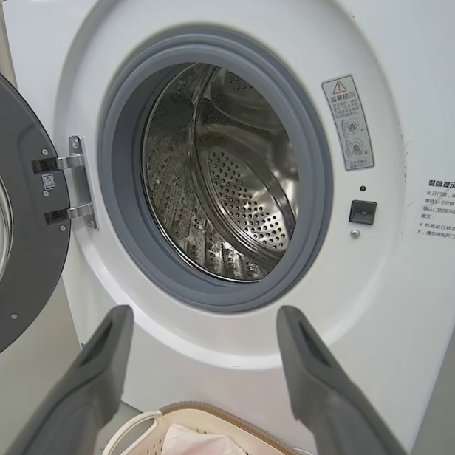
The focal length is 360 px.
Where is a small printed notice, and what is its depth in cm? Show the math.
Pixel: (340, 90)
Edges: (337, 78), (362, 168)
Apparent size = sqrt((362 - 337)^2 + (168 - 78)^2) = 93 px
Physical size ≈ 8.2 cm
Distance = focal length * physical size / apparent size = 360 * 8.2 / 93 = 31.7 cm
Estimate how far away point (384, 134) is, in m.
0.303
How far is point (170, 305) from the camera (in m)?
0.556
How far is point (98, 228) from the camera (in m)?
0.581
